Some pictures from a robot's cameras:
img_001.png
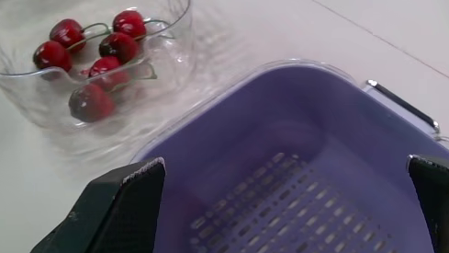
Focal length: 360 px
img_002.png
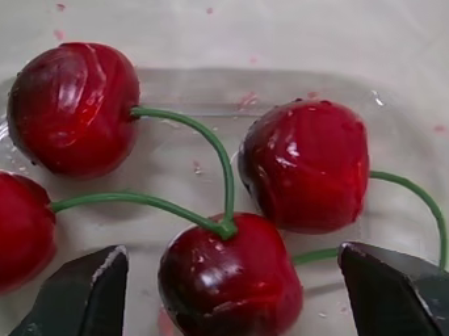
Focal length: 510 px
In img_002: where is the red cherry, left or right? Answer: right
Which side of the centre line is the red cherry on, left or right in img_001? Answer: left
